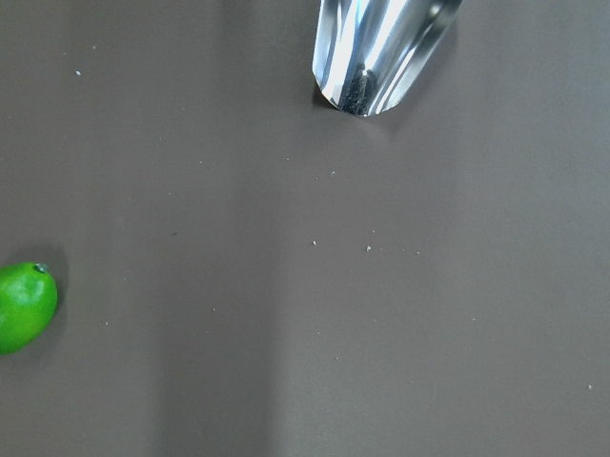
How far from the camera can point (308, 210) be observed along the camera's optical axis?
33.7cm

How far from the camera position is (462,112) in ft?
1.10

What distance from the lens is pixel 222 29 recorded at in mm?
343

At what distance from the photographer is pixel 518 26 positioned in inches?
13.20

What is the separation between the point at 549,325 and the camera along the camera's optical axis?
0.33 m

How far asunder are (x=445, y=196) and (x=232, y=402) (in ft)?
0.74

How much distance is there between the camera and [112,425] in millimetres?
338

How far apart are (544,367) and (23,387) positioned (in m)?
0.40

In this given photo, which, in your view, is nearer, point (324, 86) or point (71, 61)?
point (324, 86)

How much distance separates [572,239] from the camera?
0.33 meters

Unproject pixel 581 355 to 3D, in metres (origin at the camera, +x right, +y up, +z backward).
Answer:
(0.206, -0.096, -0.328)

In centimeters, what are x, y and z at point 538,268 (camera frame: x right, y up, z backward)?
(17.4, -3.1, -33.1)

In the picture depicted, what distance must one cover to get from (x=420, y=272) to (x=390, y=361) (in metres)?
0.07

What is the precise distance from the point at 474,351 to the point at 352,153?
176 mm

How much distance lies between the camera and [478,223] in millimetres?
333

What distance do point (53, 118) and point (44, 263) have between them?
0.11 meters

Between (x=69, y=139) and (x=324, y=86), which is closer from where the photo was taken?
(x=324, y=86)

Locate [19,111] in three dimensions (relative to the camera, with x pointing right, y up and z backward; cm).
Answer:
(-22.6, 9.1, -34.7)

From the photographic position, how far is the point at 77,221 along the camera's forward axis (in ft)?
1.12

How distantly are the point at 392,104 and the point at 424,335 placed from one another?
0.571ft
